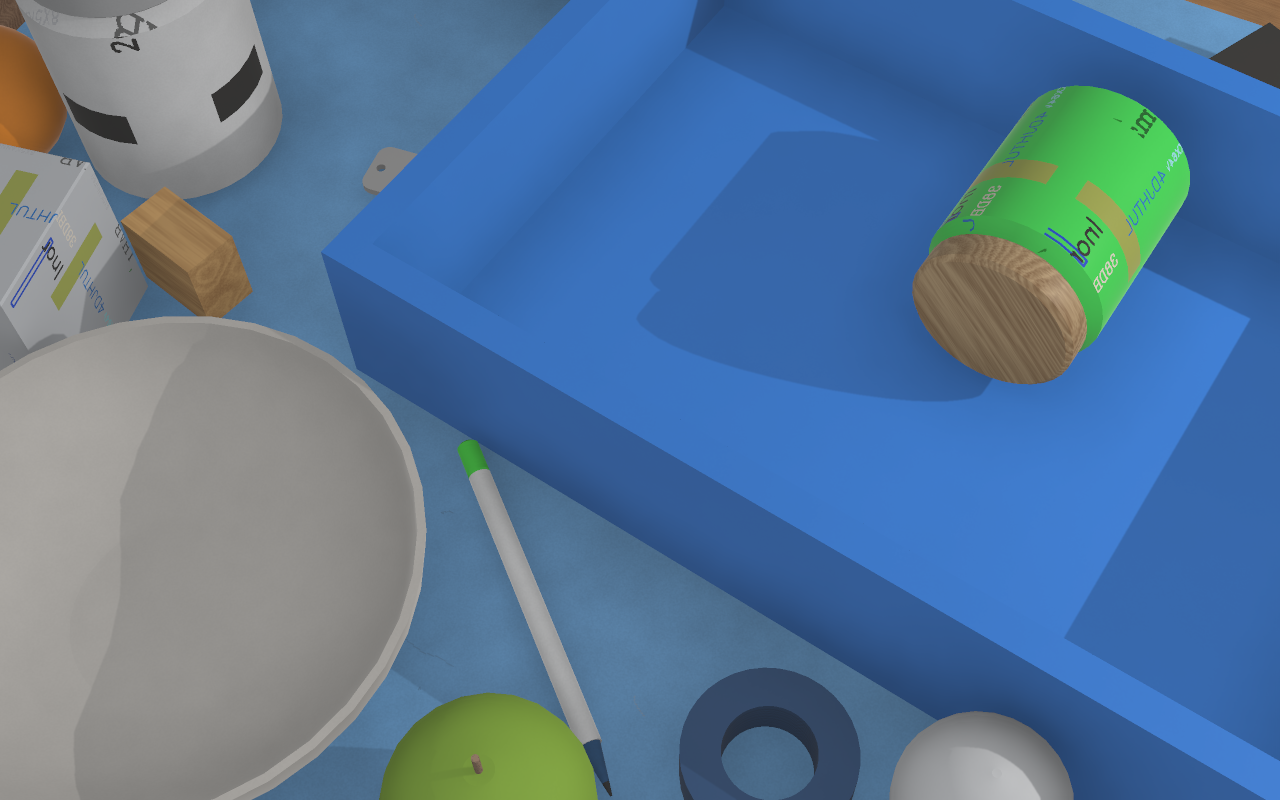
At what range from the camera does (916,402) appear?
60.1cm

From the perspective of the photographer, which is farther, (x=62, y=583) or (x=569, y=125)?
(x=569, y=125)

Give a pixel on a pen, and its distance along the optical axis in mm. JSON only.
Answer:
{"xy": [534, 607], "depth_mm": 552}

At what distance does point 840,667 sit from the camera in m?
0.55

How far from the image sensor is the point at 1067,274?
55.6 cm

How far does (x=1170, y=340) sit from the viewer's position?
61.5cm

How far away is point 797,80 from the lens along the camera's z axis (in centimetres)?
69.2

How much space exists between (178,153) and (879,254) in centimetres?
28.8

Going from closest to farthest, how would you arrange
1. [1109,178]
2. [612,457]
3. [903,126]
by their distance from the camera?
[612,457] < [1109,178] < [903,126]

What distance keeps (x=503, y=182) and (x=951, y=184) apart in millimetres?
190

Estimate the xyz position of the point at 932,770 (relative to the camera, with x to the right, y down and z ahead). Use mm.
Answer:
(89, 112, 475)

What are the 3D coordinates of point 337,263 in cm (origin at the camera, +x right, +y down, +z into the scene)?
(-10.7, -4.8, 55.3)

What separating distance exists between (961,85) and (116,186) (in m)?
0.36

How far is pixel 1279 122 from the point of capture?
0.58m

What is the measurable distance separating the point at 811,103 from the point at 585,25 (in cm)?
12.2

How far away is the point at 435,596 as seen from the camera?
0.56m

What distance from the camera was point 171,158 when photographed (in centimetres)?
63.6
